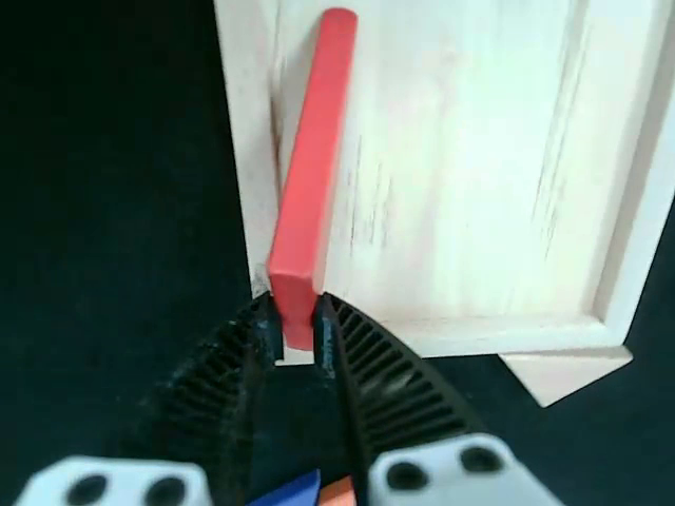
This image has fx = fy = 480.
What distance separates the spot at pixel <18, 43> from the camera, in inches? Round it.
4 in

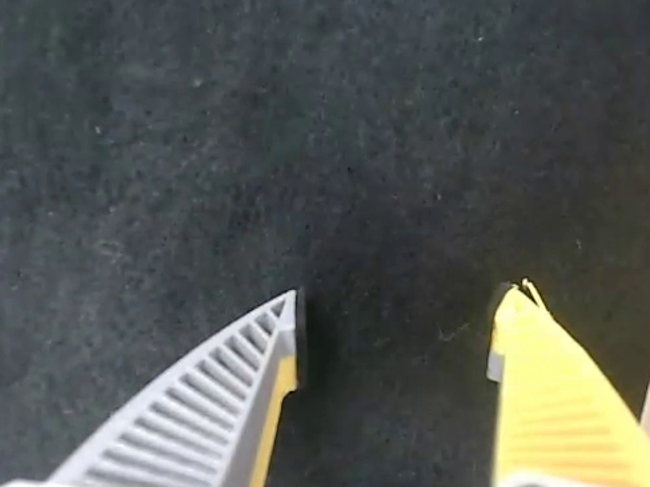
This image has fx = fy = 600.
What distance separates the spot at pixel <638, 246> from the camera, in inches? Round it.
6 in

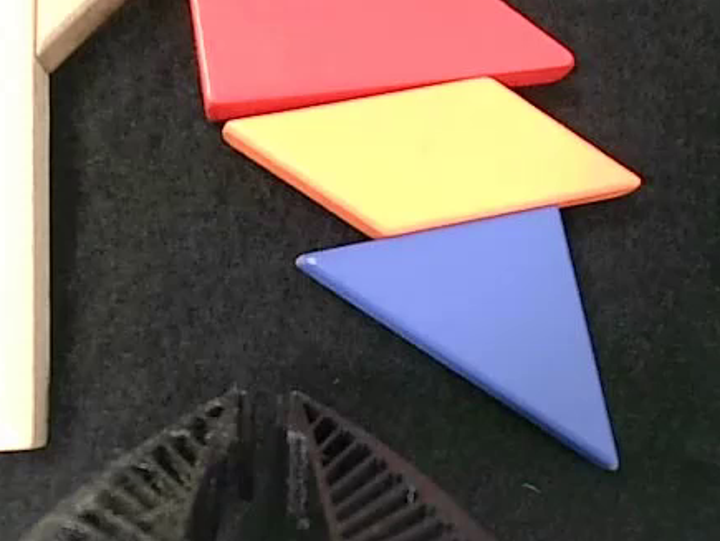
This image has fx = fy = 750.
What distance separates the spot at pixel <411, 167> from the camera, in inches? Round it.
5 in

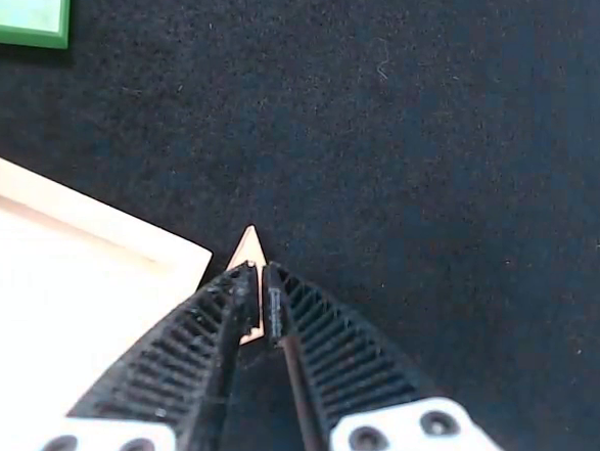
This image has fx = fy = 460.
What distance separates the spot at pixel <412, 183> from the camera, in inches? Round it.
7 in

